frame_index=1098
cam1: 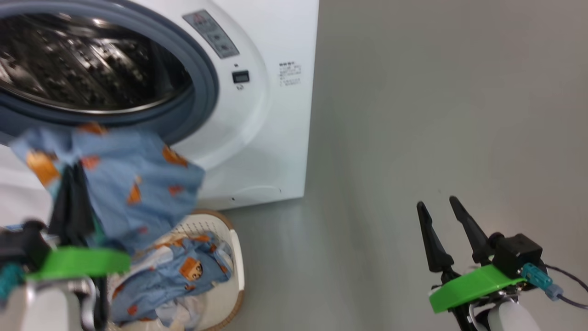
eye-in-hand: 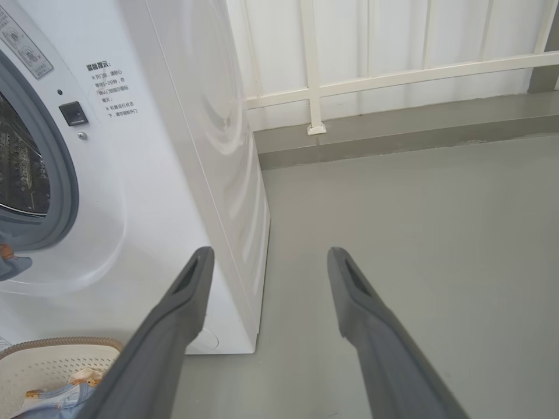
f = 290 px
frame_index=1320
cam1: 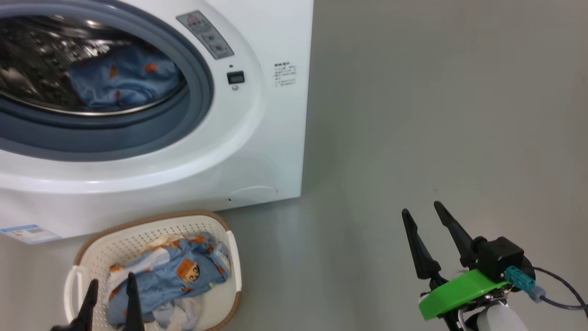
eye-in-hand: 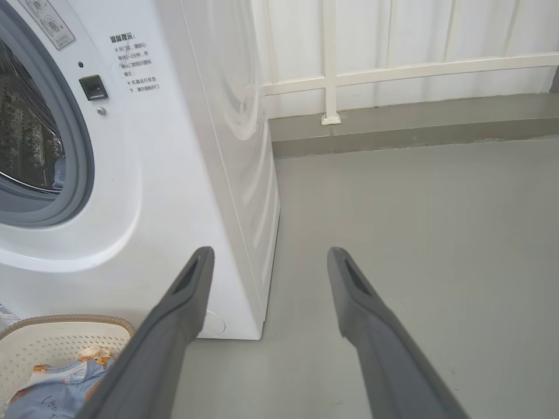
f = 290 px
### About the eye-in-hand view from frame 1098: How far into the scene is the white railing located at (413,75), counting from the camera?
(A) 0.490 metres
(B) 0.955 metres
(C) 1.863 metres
B

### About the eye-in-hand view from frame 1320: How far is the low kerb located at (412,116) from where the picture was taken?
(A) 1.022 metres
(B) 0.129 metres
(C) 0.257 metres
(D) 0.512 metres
A

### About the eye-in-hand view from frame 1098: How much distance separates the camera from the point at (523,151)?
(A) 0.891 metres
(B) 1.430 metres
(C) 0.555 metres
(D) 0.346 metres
A

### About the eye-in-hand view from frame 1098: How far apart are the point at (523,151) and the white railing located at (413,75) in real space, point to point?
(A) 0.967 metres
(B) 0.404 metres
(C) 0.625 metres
B

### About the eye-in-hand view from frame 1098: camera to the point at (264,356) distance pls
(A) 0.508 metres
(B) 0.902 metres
A

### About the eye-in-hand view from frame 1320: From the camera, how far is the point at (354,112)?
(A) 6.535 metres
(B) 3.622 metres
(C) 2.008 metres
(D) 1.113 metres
D

